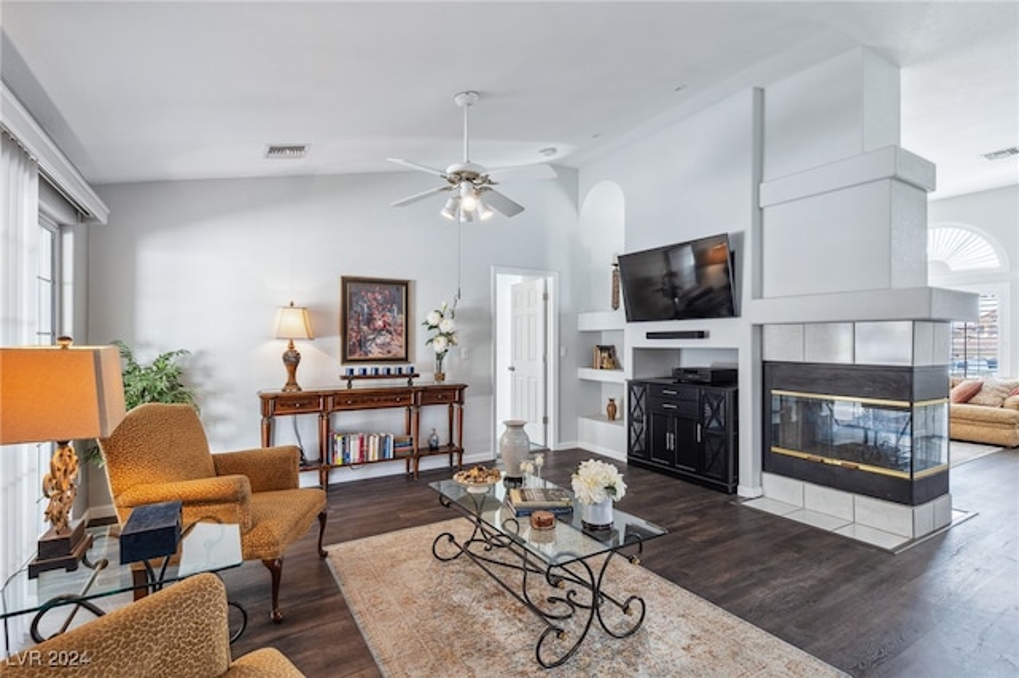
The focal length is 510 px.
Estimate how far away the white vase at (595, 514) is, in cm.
243.4
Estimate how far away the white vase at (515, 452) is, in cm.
309.8
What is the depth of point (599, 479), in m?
2.385
